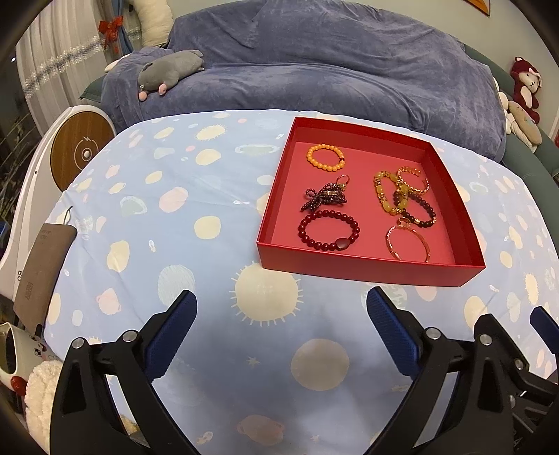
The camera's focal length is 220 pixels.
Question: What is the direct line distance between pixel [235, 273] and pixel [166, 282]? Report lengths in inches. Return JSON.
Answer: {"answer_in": 3.1}

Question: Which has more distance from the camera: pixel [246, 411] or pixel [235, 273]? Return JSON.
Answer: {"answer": "pixel [235, 273]"}

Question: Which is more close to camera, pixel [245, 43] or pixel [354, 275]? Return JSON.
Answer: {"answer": "pixel [354, 275]"}

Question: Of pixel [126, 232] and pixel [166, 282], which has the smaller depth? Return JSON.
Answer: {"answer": "pixel [166, 282]"}

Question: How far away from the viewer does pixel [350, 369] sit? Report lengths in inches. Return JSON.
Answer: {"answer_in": 6.0}

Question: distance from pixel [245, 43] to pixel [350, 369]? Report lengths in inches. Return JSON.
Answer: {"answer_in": 58.6}

